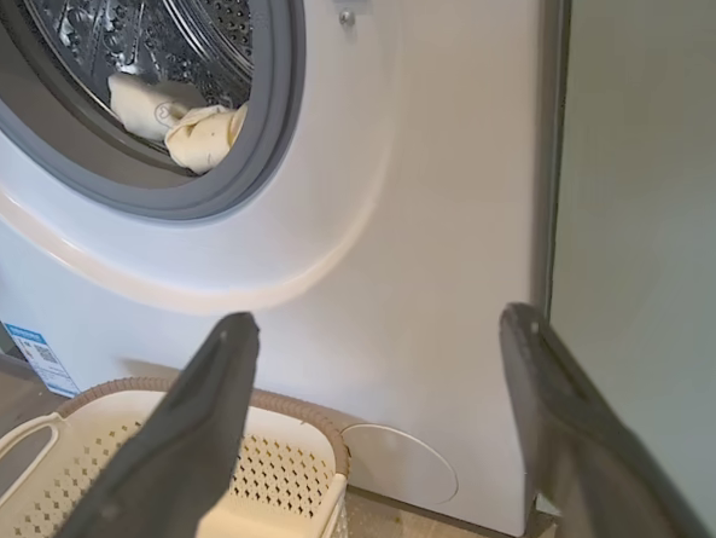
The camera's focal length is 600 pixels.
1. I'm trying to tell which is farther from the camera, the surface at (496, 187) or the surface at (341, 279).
the surface at (341, 279)
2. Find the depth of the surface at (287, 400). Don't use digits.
fifty-one centimetres
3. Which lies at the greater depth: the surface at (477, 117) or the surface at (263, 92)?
the surface at (263, 92)
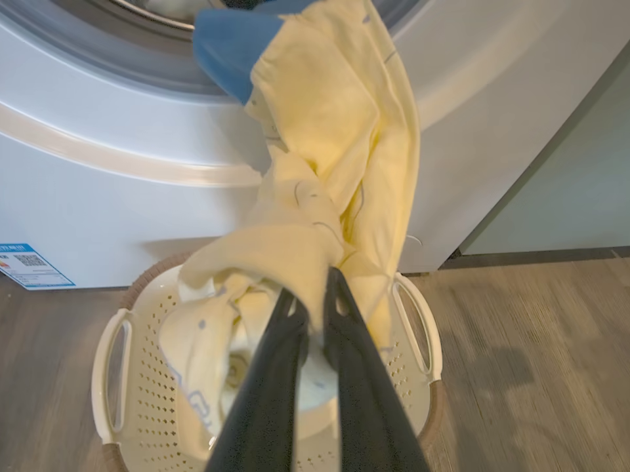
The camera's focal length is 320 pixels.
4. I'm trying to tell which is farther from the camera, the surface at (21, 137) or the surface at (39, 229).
the surface at (39, 229)
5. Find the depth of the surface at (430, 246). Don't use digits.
forty-three centimetres
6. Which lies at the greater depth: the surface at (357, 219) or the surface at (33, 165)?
the surface at (33, 165)
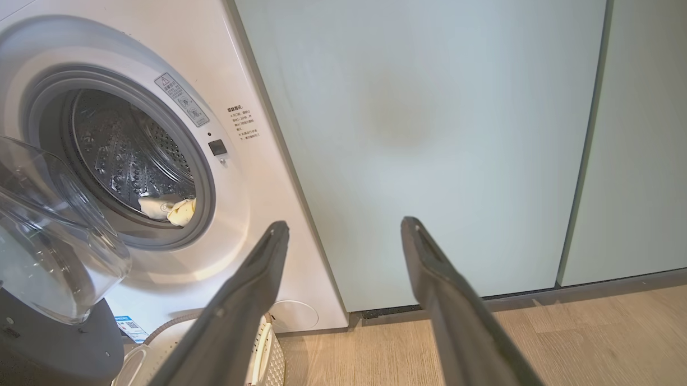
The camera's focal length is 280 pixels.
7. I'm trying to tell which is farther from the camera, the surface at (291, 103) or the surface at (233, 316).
the surface at (291, 103)
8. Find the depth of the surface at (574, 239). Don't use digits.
forty-six centimetres
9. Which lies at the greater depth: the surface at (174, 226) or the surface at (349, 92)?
the surface at (174, 226)
